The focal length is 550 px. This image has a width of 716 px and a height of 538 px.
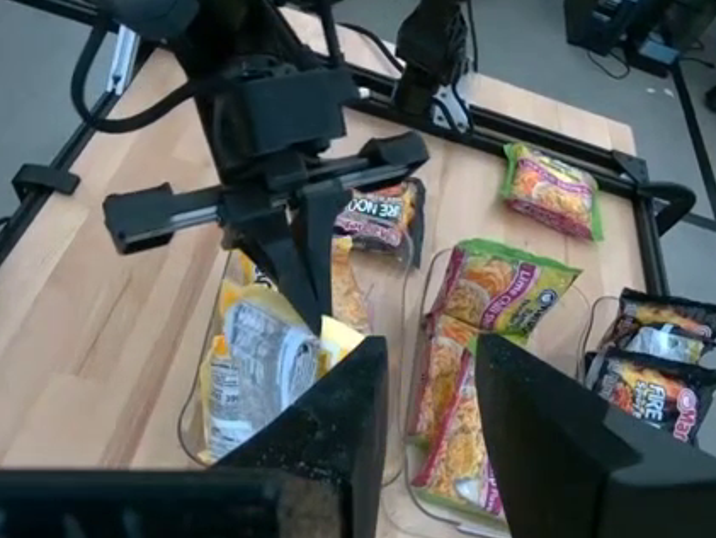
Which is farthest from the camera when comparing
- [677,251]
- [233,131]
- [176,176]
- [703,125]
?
[703,125]

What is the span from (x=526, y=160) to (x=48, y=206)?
0.58m

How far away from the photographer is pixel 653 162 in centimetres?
233.9

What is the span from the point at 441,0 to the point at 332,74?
428 mm

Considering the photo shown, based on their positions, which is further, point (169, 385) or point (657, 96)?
point (657, 96)

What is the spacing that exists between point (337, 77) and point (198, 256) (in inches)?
14.45

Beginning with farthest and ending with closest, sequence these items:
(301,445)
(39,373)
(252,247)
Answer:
(39,373) → (252,247) → (301,445)

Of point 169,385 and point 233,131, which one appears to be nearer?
point 233,131

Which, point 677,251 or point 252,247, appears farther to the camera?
point 677,251

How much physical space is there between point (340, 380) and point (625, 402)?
49.6 cm

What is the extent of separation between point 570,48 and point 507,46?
39.6 centimetres

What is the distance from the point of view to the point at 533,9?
9.296ft

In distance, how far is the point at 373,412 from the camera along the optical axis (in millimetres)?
75

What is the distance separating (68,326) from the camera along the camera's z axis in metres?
0.51

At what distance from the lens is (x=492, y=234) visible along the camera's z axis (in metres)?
0.70

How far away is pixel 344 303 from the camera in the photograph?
51.2 cm

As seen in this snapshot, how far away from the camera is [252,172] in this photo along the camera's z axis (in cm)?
29.0

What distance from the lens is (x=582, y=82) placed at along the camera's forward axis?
8.382ft

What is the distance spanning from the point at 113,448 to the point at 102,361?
0.08m

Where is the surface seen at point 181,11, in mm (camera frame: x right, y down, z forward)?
(-81, -118, 250)

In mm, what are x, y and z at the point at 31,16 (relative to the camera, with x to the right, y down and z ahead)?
(-1135, -879, 1912)

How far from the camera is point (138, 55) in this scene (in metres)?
0.72

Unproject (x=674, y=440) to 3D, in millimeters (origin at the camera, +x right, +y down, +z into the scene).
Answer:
(37, 20, 63)
